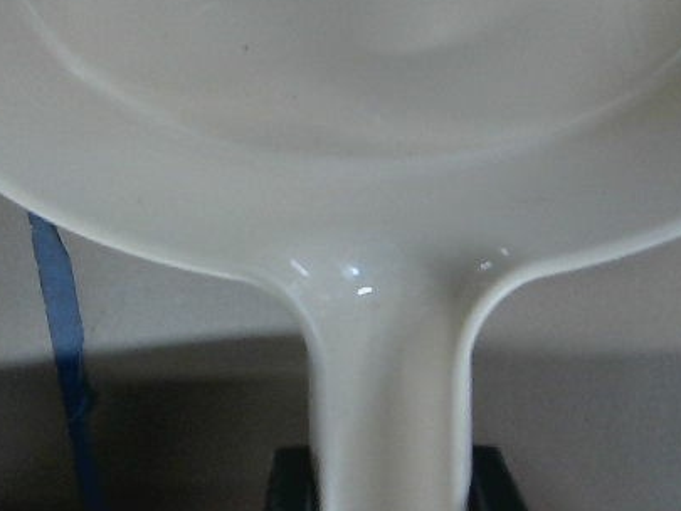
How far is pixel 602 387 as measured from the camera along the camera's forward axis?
0.238m

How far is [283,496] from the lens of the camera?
0.139m

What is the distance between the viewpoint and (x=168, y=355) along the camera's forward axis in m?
0.237

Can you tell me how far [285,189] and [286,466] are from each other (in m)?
0.067

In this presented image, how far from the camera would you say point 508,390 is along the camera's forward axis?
0.784 ft

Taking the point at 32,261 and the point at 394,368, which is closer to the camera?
the point at 394,368

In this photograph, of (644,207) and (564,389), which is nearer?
(644,207)

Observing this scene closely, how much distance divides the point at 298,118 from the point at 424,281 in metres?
0.065

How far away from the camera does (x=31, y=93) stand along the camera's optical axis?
0.176 metres

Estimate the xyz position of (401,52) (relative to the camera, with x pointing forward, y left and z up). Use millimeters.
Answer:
(189, -15, 50)

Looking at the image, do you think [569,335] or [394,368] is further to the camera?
[569,335]

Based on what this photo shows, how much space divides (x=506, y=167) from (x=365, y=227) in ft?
0.150

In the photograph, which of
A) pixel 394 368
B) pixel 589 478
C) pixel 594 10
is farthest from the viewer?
pixel 589 478

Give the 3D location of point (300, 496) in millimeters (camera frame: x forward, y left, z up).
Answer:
(139, 7, -42)

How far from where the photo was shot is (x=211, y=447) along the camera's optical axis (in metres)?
0.248

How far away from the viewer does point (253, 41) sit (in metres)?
0.189

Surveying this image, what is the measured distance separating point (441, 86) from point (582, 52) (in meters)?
0.035

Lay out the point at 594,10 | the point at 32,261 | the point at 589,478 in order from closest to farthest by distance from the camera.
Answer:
1. the point at 594,10
2. the point at 32,261
3. the point at 589,478

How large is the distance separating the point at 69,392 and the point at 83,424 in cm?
1.2

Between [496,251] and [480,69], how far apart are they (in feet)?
0.198

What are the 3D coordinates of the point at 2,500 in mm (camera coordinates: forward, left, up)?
(256, 110, -79)

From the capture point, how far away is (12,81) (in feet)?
0.569

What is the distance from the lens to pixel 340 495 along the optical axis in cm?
14.4
